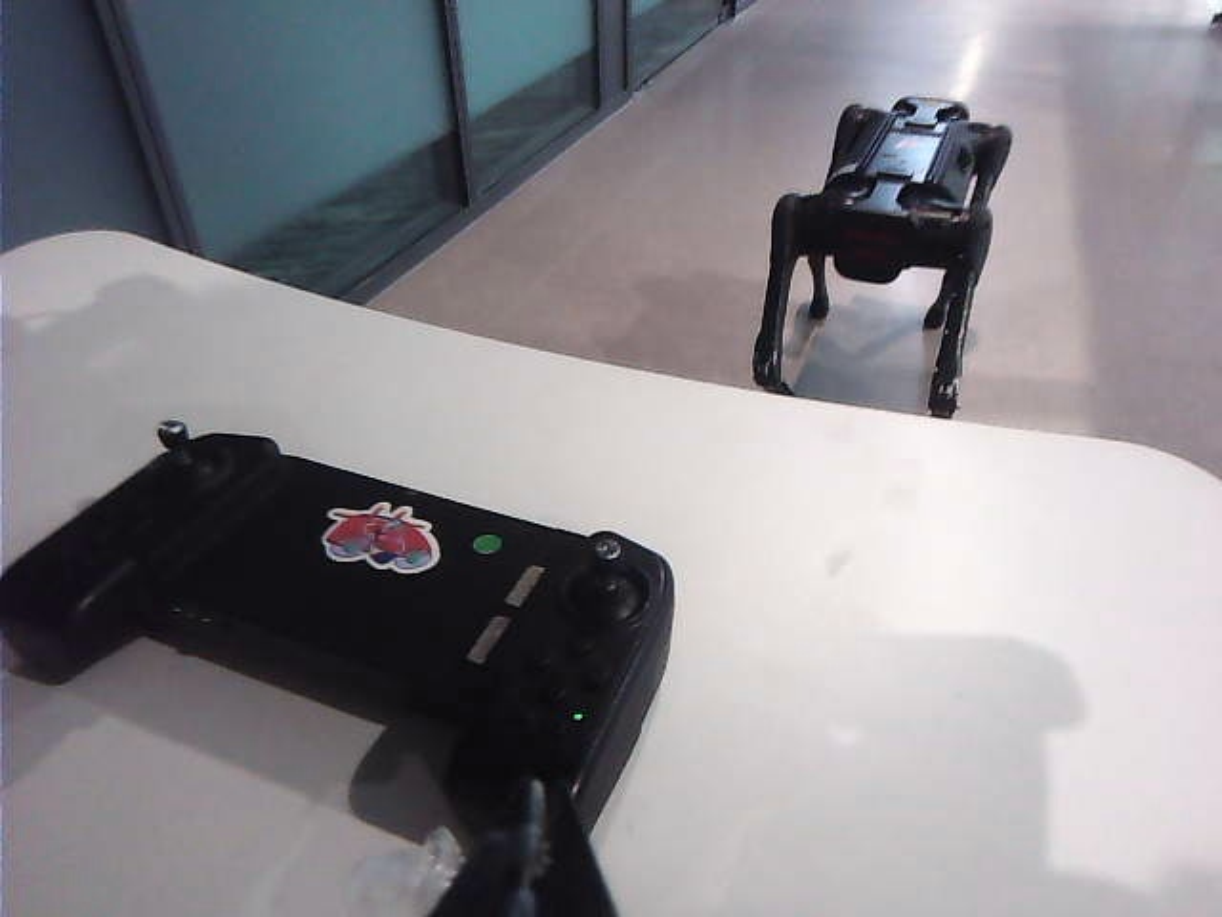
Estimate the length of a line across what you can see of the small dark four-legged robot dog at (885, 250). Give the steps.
True span: about 31.7 cm
Edges: (772, 227), (980, 270)
Span in the image = sqrt((980 - 772)^2 + (270 - 227)^2) = 212 px
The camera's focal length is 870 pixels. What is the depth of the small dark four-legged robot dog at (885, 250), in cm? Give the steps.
Distance from the camera = focal length * true span / span in the image = 870 * 31.7 / 212 = 130.1 cm
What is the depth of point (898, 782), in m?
0.273
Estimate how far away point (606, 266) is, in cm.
221.0
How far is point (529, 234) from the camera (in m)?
2.379
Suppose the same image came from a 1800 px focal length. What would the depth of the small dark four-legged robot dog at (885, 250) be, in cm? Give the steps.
Distance from the camera = focal length * true span / span in the image = 1800 * 31.7 / 212 = 269.2 cm
